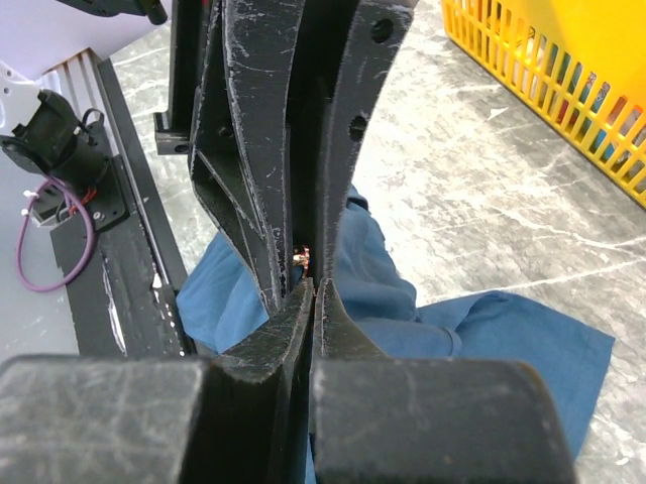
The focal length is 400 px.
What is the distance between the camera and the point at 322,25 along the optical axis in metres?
0.127

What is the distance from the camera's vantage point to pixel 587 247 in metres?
0.386

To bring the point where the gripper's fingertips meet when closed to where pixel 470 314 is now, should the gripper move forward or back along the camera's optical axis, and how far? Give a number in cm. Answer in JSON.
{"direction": "forward", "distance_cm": 22.8}

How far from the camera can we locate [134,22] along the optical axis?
2.282ft

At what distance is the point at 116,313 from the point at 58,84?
472mm

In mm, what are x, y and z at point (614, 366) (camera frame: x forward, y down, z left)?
(341, 110, -247)

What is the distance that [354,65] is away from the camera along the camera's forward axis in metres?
0.128

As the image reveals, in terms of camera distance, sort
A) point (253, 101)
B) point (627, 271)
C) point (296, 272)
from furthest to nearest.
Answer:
point (627, 271) > point (296, 272) > point (253, 101)

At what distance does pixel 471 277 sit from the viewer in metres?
0.399

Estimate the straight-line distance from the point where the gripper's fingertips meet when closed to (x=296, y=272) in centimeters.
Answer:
1.0

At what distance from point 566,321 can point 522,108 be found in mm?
254

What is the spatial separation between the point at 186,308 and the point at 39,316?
0.208 metres

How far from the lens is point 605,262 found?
0.377 metres

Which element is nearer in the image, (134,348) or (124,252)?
(134,348)

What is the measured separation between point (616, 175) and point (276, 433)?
449mm

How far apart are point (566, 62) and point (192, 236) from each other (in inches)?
17.41

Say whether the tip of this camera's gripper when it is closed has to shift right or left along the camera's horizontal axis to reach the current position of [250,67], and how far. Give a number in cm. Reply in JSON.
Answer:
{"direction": "left", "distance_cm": 1.8}

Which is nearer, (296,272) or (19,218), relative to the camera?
(296,272)

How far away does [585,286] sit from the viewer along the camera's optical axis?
37.2 centimetres

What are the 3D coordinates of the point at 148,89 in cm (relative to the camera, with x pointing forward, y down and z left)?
(63.1, -24.2, 29.1)

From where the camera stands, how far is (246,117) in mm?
122

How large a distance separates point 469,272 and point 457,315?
52 mm

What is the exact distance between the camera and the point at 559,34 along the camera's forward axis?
0.345m

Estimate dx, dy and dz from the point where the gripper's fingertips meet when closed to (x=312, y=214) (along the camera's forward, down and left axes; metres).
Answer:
(0.005, -0.028, 0.002)

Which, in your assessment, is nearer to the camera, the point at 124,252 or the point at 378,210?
the point at 378,210

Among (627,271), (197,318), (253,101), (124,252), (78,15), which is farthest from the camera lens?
(78,15)

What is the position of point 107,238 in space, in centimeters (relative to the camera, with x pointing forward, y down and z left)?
(52.2, -0.2, 29.5)
